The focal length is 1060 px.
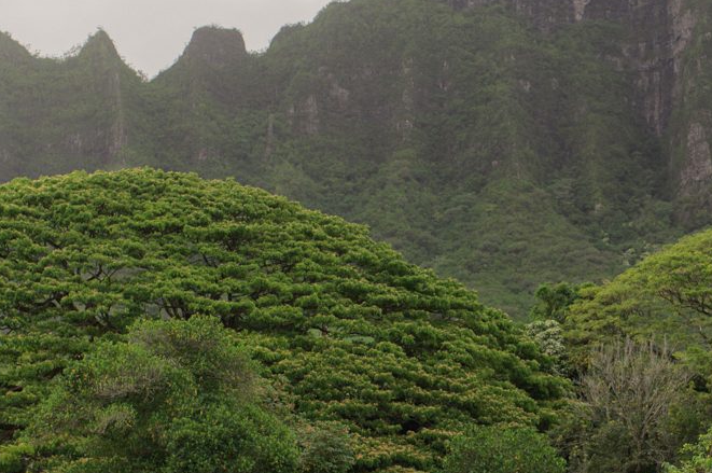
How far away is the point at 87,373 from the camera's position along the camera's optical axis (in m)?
27.5

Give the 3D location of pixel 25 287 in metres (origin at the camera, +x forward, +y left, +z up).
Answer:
(38.92, 11.30, -1.87)

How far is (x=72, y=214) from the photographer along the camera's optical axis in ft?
144

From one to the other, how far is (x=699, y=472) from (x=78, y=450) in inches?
692

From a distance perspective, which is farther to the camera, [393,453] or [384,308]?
[384,308]

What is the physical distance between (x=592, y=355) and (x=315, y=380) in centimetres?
1422

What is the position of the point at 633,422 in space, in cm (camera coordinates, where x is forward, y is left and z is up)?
(3972, -1076, -724)

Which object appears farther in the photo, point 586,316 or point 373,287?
point 586,316

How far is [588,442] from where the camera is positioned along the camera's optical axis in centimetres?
4017

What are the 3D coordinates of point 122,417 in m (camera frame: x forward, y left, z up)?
(25.77, 5.42, -4.31)

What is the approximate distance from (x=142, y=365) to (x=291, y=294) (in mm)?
14978

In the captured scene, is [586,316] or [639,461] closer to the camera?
[639,461]

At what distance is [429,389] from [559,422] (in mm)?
5696

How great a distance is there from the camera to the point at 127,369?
26.2 m

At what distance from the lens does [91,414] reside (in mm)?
26354

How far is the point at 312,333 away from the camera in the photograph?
39.7 m

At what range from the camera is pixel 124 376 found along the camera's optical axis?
26.1m

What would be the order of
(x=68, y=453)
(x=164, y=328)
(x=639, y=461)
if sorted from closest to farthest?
(x=164, y=328) < (x=68, y=453) < (x=639, y=461)

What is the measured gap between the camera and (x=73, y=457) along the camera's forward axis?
3261cm

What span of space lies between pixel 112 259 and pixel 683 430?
2229 cm

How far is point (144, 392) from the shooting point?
26442 mm

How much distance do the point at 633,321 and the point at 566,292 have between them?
7762 millimetres

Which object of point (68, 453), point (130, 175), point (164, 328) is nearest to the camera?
point (164, 328)
